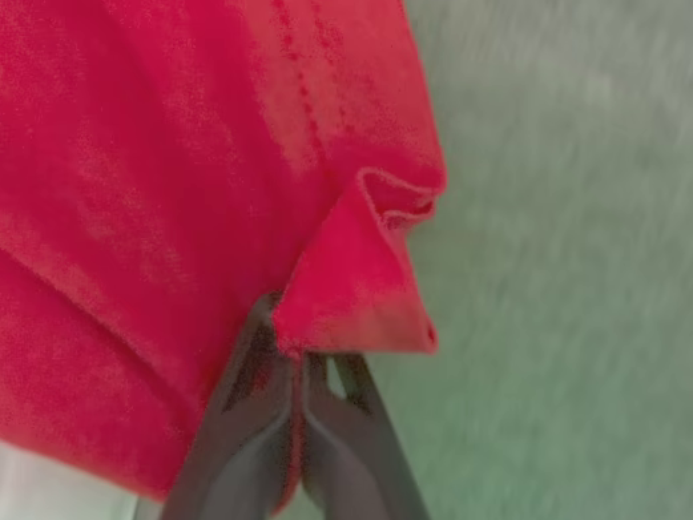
what is distance of the spot at pixel (189, 132) to the camera

3.7 inches.

depth from camera for the spot at pixel (496, 56)

3.9 inches.

I'd like the distance from the camera to the spot at pixel (692, 298).

4.4 inches.

I need the actual distance from the spot at pixel (208, 265) to the spot at pixel (189, 132), not the on-screen one.

0.8 inches.

Report the point-to-point distance between the spot at pixel (551, 391) and the spot at pixel (496, 56).

2.1 inches.

